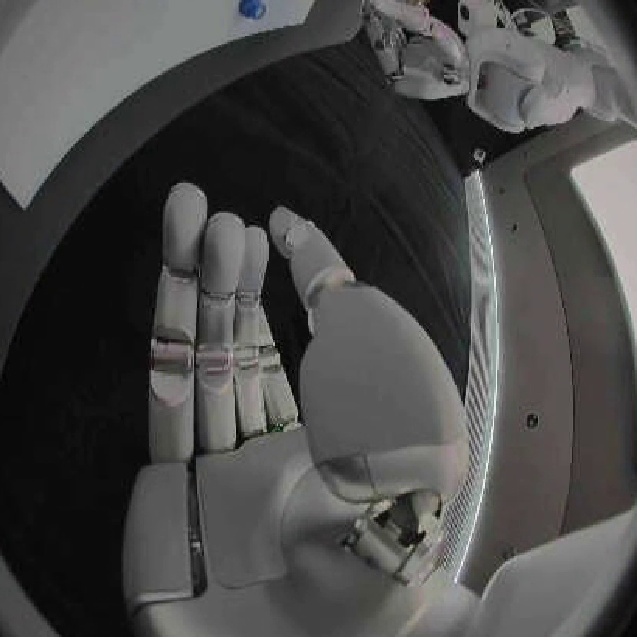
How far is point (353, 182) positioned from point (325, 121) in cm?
28.4

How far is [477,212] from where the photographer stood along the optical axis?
1.830m

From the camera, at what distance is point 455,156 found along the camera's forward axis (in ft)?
6.534

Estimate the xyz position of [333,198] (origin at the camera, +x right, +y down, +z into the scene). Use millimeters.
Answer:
(65, -397, 810)

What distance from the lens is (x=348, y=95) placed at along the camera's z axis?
966 millimetres

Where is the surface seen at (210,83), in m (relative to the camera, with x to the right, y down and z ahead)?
(-0.126, -0.228, 0.168)

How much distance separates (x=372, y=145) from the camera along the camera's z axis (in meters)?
1.012

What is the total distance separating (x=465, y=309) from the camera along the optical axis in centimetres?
147.2

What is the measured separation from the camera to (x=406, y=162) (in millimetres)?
1205

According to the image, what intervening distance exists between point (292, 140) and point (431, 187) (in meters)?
1.194

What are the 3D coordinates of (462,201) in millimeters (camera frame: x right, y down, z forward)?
(1561, -979, 1826)

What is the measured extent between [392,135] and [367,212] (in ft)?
2.247

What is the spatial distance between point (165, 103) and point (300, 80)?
3.315 feet

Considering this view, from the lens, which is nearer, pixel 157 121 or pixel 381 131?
pixel 157 121

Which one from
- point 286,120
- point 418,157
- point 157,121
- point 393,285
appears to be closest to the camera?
point 157,121

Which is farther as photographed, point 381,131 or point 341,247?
point 381,131

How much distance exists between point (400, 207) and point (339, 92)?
2.106 feet

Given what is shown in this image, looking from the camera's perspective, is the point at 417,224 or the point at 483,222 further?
the point at 483,222

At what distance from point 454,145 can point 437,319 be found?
2036mm

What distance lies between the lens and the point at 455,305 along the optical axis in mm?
1363

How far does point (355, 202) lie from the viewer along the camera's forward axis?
879 millimetres

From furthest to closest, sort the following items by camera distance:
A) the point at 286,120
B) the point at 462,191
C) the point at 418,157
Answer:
the point at 462,191
the point at 418,157
the point at 286,120

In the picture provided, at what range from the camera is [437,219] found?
135.1 centimetres
